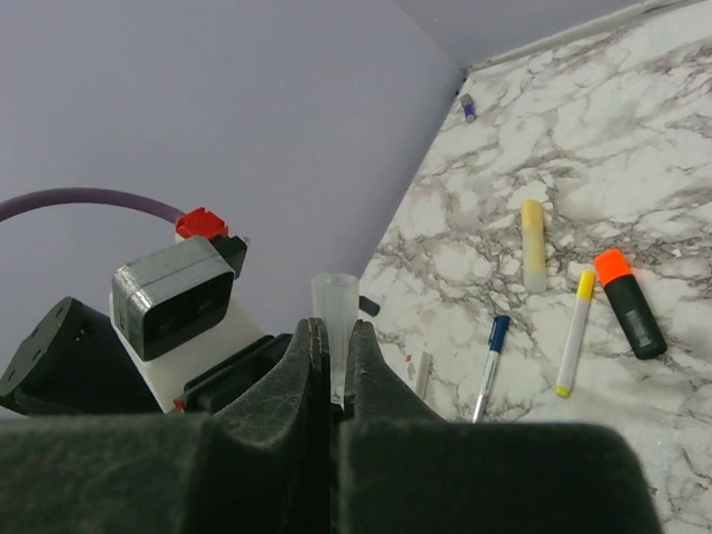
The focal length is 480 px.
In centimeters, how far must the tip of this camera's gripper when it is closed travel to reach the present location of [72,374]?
16.3

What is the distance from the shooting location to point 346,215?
2.726 feet

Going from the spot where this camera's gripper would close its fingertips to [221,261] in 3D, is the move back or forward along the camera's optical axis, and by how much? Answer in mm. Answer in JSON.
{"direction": "forward", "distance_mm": 49}

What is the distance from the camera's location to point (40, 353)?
23.1cm

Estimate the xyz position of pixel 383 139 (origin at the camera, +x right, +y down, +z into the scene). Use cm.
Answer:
(4.8, -22.4, 85.0)

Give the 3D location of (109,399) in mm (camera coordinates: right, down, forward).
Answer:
(-125, 68, 245)

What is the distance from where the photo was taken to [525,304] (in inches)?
19.86

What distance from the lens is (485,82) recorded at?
78.7 cm

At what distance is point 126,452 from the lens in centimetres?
3.2

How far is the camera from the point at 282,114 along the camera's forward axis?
0.758 meters

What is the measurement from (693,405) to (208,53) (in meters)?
0.707

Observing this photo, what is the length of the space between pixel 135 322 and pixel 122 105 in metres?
0.576

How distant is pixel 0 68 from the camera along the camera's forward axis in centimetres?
58.5

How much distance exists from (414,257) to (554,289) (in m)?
0.250

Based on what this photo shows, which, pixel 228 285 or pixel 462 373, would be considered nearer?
pixel 228 285

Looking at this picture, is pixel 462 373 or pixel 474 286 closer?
pixel 462 373

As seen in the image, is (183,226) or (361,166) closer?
(183,226)

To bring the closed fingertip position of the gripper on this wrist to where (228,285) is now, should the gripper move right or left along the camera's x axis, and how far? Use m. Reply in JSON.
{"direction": "left", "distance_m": 0.050}

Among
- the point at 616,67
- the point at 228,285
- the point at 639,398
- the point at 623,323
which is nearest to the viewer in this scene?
the point at 228,285

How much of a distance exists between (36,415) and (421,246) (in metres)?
0.537

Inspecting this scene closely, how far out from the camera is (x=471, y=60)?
0.874m

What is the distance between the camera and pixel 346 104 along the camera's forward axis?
0.808 metres

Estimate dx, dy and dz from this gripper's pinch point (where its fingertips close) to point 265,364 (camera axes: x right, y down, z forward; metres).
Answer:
(-0.037, 0.024, 0.066)

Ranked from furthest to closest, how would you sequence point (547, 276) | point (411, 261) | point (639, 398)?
point (411, 261), point (547, 276), point (639, 398)

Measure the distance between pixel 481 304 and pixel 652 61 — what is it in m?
0.331

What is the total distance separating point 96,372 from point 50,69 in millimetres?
541

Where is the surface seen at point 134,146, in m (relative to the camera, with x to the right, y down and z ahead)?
(-0.305, -0.166, 0.664)
